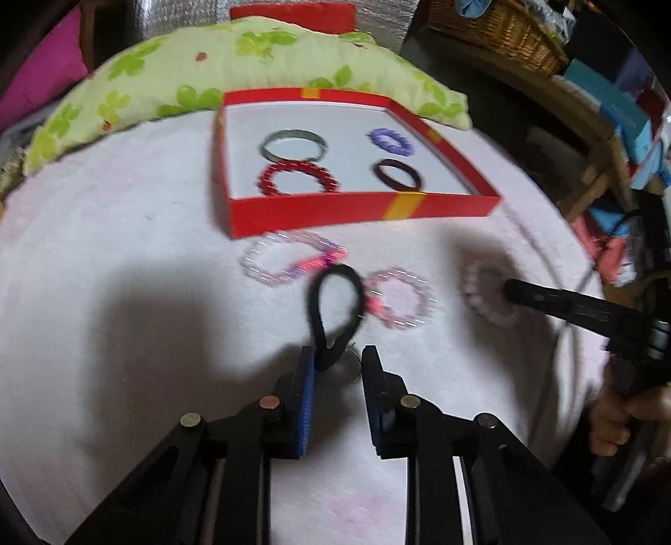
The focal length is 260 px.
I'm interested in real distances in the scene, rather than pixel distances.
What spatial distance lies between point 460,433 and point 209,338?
12.2 cm

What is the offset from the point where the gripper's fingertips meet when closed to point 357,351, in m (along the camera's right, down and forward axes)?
(0.012, 0.000, 0.005)

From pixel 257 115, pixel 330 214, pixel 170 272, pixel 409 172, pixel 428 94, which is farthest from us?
pixel 428 94

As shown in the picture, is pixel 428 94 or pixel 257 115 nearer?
pixel 257 115

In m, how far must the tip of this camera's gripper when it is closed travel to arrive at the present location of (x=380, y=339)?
0.029

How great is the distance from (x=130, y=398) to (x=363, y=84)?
47.7cm

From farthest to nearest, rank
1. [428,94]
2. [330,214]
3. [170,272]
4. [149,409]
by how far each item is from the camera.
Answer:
[428,94] → [330,214] → [170,272] → [149,409]

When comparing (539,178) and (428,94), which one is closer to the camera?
(428,94)

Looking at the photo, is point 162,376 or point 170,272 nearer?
point 162,376

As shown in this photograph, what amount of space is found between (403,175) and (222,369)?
0.228 meters

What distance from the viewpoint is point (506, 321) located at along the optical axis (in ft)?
0.556

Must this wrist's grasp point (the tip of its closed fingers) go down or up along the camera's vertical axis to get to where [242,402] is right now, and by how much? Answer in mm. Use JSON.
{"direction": "down", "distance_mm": 21}

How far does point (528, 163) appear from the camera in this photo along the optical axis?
61.5 centimetres

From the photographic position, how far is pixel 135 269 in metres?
0.132

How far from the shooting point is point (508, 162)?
430 millimetres

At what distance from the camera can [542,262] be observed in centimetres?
23.3

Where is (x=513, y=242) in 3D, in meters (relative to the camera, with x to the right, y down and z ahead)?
(0.200, -0.051, 0.235)

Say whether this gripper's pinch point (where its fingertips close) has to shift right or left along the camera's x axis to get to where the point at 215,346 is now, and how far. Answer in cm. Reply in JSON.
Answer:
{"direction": "left", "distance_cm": 6.2}

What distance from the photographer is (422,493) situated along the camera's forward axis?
0.042 m

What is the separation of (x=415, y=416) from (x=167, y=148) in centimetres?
31.6

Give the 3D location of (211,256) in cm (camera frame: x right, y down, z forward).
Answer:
(-7.9, -2.0, 15.0)

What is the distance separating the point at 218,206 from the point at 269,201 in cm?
6.2

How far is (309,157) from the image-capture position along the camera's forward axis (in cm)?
20.9

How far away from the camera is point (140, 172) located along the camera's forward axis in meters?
0.181

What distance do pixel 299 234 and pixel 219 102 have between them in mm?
286

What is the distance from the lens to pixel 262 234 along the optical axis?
0.163m

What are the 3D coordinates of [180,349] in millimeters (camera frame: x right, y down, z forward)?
(-82, 32, 116)
